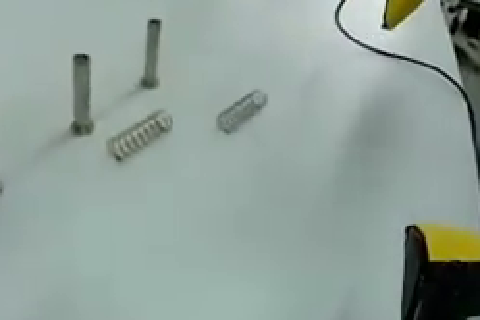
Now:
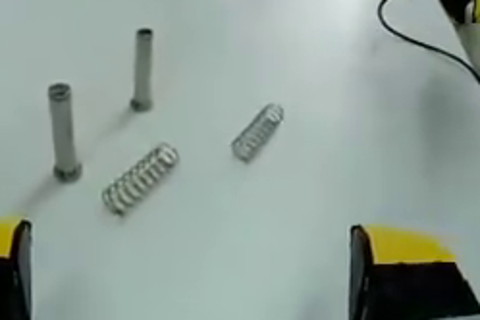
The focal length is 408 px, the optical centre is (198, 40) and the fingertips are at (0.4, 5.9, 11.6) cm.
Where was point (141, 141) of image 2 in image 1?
[144, 109]
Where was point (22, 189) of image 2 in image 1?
[43, 137]
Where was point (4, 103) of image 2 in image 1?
[35, 73]
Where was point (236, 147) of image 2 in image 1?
[220, 120]
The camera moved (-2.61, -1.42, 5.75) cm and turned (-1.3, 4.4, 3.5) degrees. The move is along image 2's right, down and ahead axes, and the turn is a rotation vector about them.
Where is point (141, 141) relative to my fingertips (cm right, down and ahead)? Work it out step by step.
Same point in image 1: (144, 109)
Lens distortion: small
Without the rotation = (144, 109) rotated by (1.3, -4.4, -3.5) degrees = (116, 104)
Shift in y = 104 - 141 = -37 px
Pixels from centre = 104 - 40 = 64 px
Depth = (focal length * move down - pixels from centre * move ahead) / shift = (408 * (-1.42) - 64 * 5.75) / (-37) = (-579.36 - 368) / (-37) = -947.36 / (-37) = 25.6 cm
Right of the camera ~ -3.7 cm
Down from the camera ~ 6.5 cm
From the fingertips = (right, down, depth) - fingertips = (-3.7, 6.5, 25.6) - (0.4, 5.9, 11.6) = (-4.1, 0.6, 14.0) cm
Would closing now pinch that exact spot? no
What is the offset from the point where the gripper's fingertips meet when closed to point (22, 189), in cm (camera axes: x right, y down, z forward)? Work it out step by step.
Same point in image 1: (43, 137)
Lens distortion: too large to triangulate
Depth by eye ~ 20.1 cm
Right of the camera ~ -9.8 cm
Down from the camera ~ 8.3 cm
From the fingertips = (right, down, depth) - fingertips = (-9.8, 8.3, 20.1) - (0.4, 5.9, 11.6) = (-10.2, 2.4, 8.5) cm
Would closing now pinch that exact spot? no
